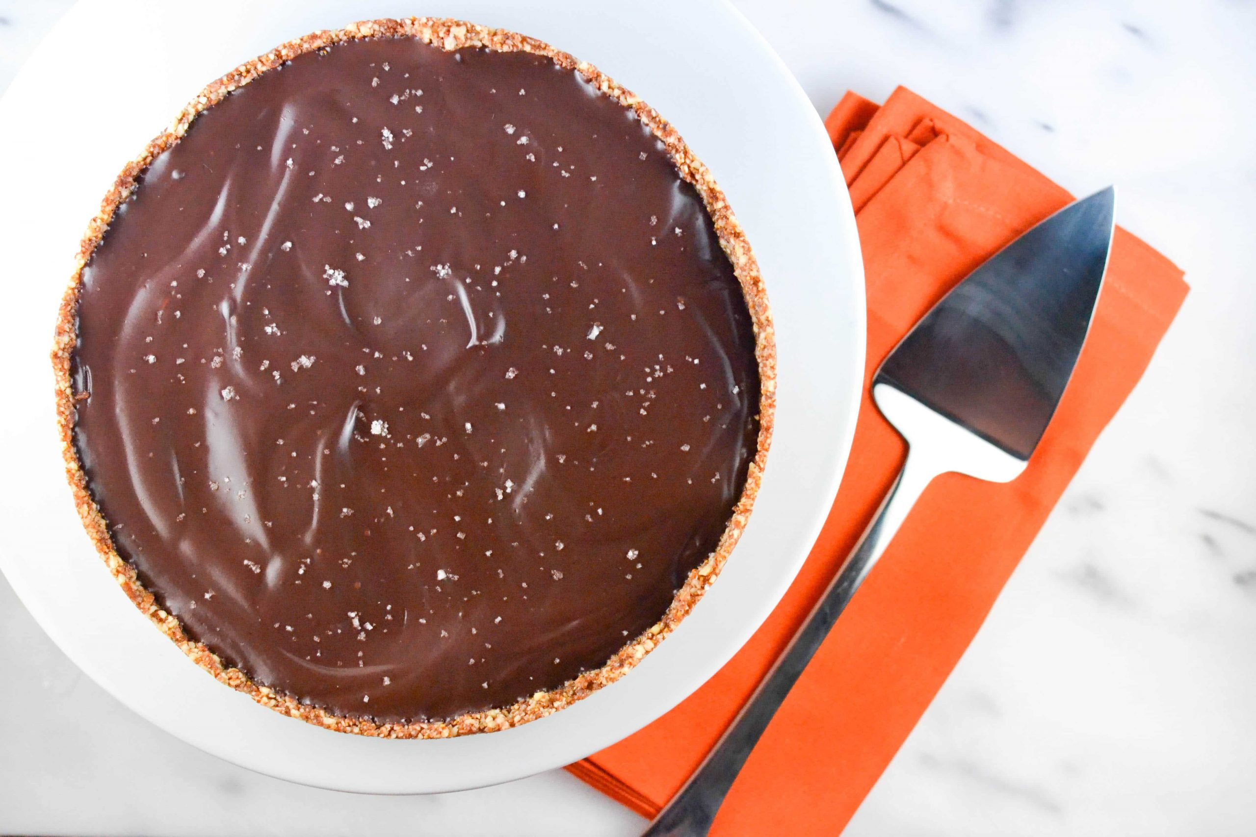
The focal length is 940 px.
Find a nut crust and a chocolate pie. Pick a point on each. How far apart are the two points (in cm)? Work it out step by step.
Nut crust: at (694, 580), depth ~ 31.4 cm
Chocolate pie: at (415, 380), depth ~ 30.7 cm
Difference across the image ~ 11.3 cm
Depth difference = 31.4 - 30.7 = 0.7 cm
Total distance = sqrt(difference across the image**2 + depth difference**2) = sqrt(11.3**2 + 0.7**2) = 11.3 cm
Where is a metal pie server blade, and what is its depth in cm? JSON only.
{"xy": [1010, 330], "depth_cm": 35.0}
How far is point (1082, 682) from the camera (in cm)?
39.0
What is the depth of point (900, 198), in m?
0.353
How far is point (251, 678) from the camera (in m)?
0.318
